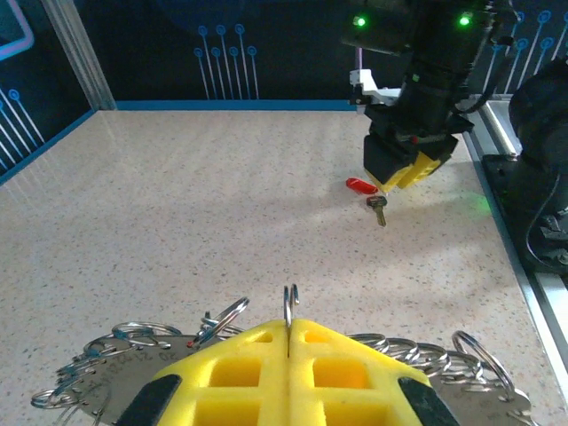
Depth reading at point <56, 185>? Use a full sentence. Point <56, 185> is at a depth of 52.7 cm.
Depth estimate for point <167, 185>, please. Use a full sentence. The distance from the camera to point <167, 185> is 49.7 cm.
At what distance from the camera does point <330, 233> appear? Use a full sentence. The distance from the camera to point <330, 233> is 39.8 cm.
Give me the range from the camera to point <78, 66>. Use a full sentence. Relative to the camera, point <78, 66> sits at a depth of 70.7 cm.
